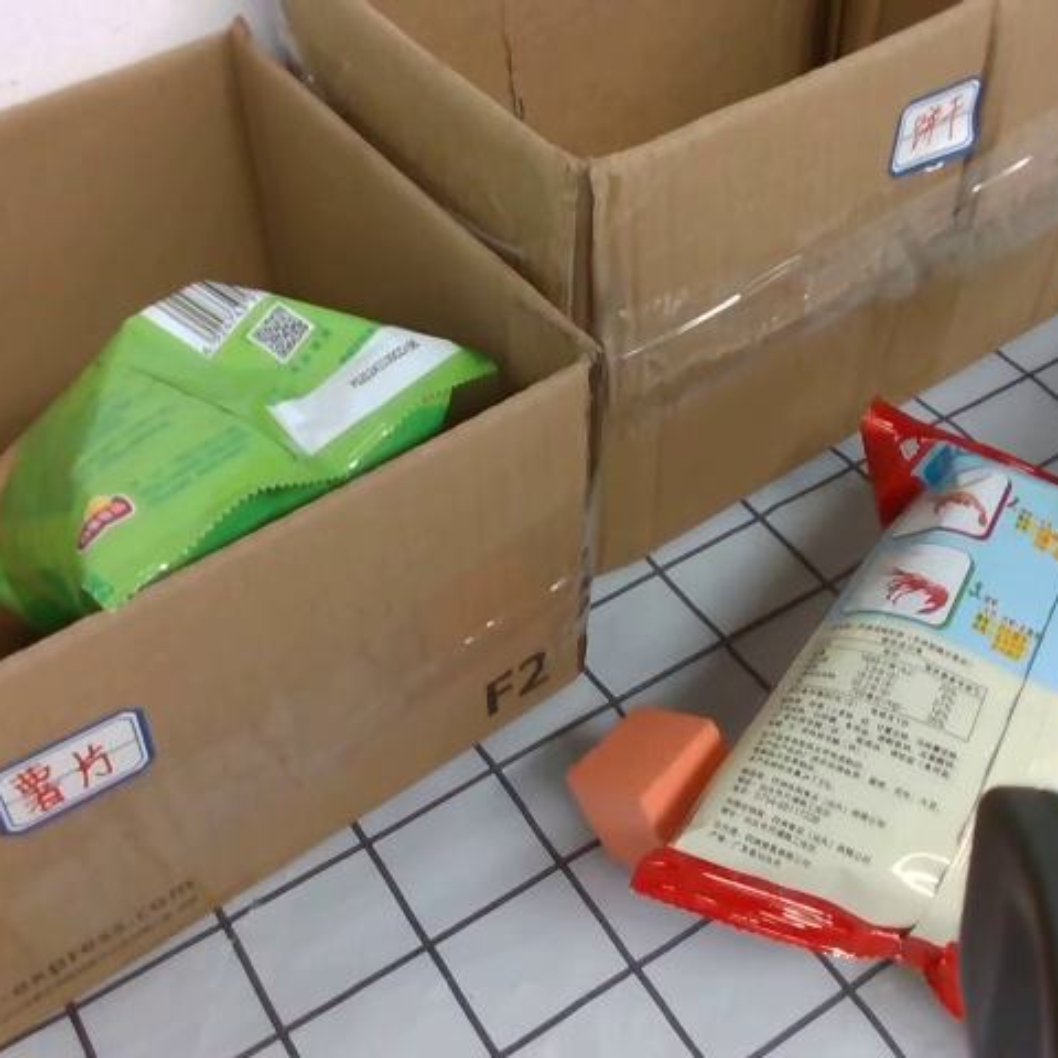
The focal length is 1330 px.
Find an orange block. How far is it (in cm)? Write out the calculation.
Location: (638, 783)
Endpoints: (595, 829), (710, 720)
Size in pixels = √((710 - 595)² + (829 - 720)²) = 158 px
Actual size ≈ 5.0 cm
Depth = focal length · actual size / size in pixels = 1330 · 5.0 / 158 = 42.1 cm
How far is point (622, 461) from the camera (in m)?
0.452
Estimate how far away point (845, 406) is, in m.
0.532
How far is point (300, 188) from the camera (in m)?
0.461
